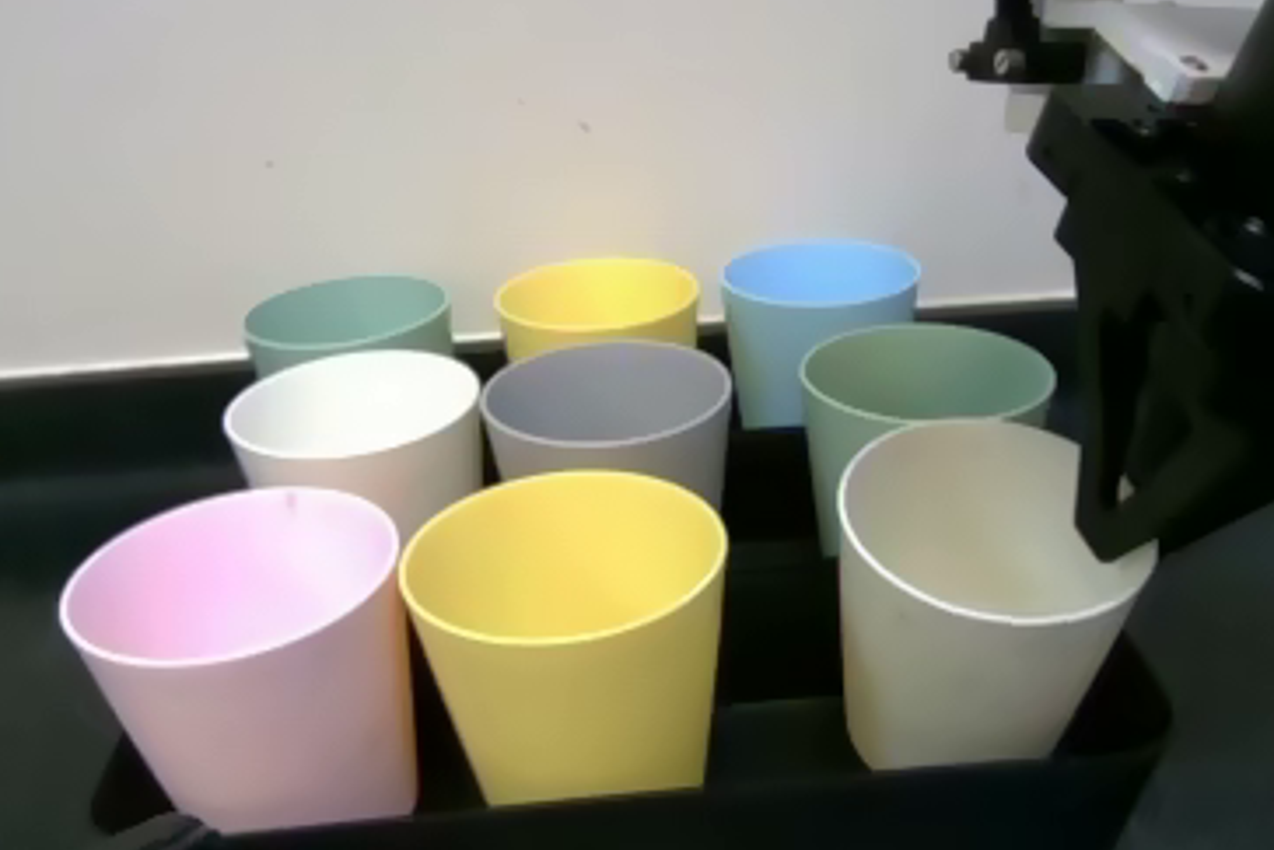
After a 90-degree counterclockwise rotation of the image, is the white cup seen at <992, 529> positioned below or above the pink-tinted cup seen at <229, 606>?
above
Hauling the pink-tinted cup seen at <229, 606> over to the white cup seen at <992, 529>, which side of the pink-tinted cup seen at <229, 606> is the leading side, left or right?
right
